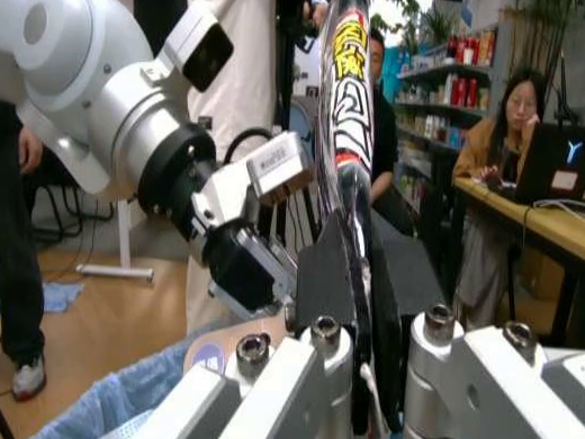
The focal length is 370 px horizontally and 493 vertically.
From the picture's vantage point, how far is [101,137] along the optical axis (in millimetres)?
289

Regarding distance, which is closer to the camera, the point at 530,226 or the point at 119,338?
the point at 530,226

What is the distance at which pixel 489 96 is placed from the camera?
8.205ft

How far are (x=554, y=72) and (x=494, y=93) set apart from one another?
1019 mm

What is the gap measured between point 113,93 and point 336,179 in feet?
0.74

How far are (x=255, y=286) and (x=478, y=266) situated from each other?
6.178 feet

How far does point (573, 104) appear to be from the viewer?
9.585ft

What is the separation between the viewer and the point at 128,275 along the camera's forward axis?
2468mm

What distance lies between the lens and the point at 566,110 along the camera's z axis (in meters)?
2.89

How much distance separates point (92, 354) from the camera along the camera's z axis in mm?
1804

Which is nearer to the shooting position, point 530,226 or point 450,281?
point 530,226

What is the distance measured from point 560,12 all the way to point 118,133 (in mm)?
3796

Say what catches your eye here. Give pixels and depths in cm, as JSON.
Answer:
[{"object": "wrapper", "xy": [347, 150], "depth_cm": 12.8}]

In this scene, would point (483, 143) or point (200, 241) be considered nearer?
point (200, 241)

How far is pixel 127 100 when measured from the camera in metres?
0.28

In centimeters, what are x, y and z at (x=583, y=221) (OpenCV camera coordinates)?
(102.6, 0.4, 121.6)

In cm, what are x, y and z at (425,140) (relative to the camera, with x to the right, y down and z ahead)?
(118.0, -52.5, 317.1)

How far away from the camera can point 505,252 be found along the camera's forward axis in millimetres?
1813
